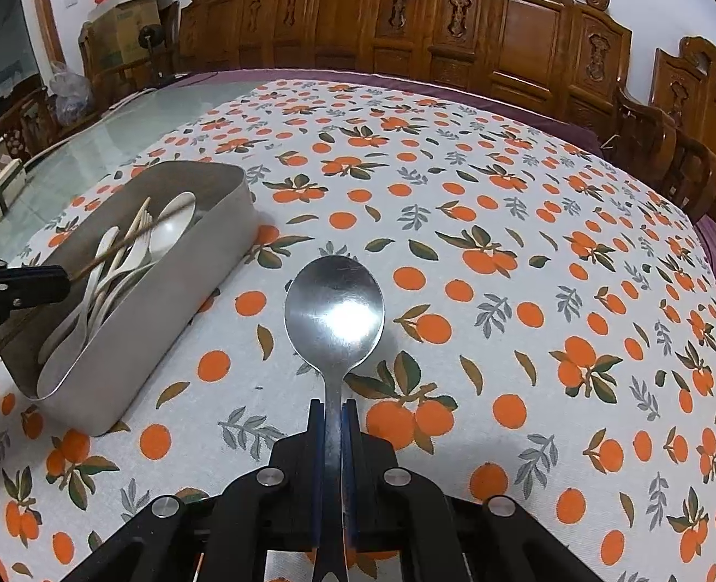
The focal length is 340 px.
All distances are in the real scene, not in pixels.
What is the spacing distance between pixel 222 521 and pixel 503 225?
11.29 inches

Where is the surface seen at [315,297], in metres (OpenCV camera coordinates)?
(-0.018, 0.003, 0.142)

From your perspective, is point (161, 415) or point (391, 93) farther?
point (391, 93)

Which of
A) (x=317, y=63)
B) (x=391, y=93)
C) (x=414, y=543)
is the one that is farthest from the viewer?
(x=317, y=63)

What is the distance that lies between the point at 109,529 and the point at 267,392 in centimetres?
12.6

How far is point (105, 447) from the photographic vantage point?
0.139 metres

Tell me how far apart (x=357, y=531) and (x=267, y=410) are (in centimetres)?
11.3

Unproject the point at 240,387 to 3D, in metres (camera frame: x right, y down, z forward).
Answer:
(-0.064, 0.053, 0.171)

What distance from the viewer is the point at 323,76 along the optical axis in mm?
1037

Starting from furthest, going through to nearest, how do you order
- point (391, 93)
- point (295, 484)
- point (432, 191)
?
point (391, 93), point (432, 191), point (295, 484)

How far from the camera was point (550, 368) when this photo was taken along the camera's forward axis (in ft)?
0.593

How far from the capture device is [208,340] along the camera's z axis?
19.1 centimetres

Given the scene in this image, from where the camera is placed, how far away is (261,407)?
0.164 m

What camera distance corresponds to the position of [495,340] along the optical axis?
7.65 inches

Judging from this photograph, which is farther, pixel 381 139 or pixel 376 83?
pixel 376 83

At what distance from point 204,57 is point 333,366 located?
194.7 centimetres

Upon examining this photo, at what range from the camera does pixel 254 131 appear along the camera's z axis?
1.336 ft

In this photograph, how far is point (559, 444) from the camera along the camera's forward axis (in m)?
0.149

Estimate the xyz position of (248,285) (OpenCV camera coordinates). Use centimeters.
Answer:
(-7.4, -0.4, 22.0)

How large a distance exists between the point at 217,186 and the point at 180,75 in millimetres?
1794

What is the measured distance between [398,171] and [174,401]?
0.282m

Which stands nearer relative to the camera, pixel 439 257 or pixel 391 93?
pixel 439 257

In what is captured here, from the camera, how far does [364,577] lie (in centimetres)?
10.9
